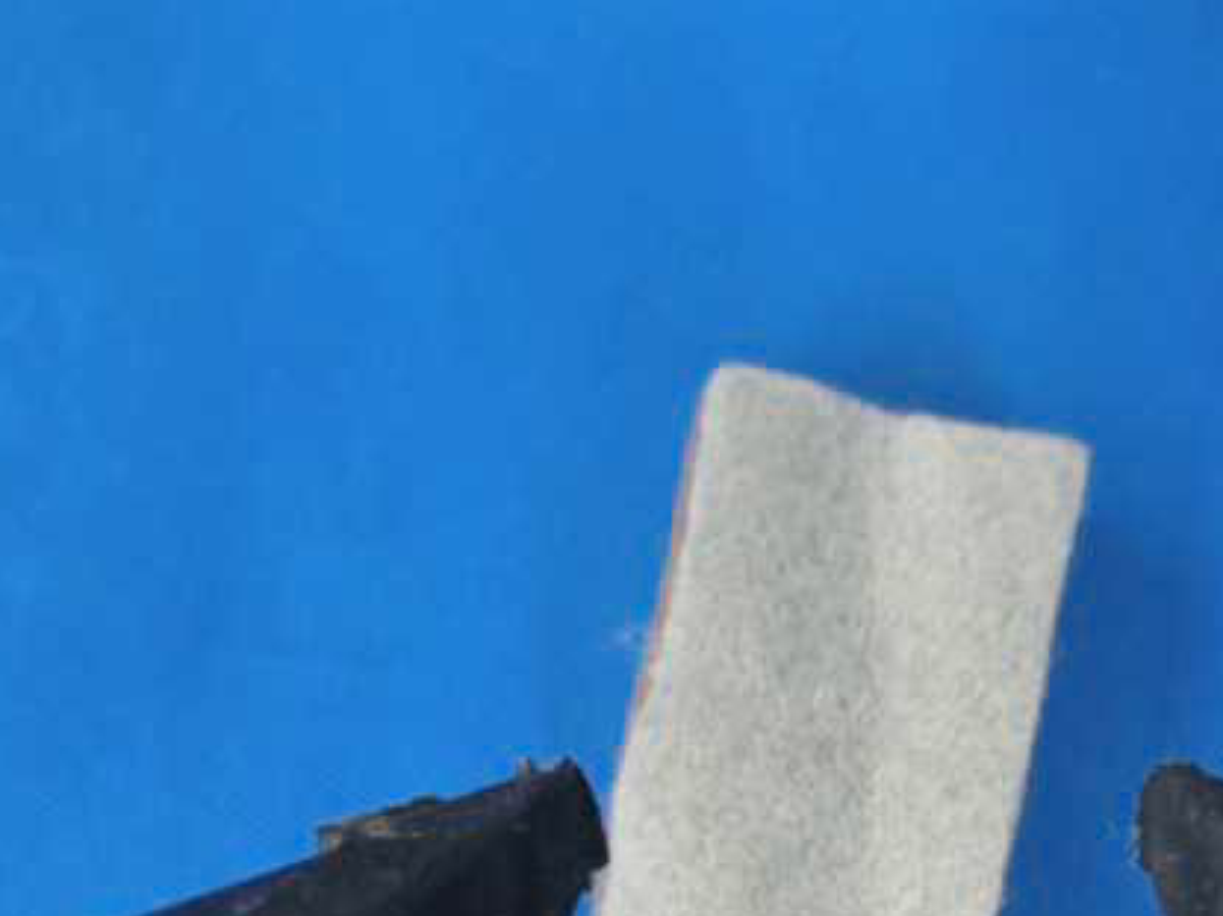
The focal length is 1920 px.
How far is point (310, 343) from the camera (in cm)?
29.0
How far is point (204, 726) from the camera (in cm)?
27.8
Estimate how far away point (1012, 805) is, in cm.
25.8
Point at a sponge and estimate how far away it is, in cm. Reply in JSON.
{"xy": [820, 787], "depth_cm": 25.6}
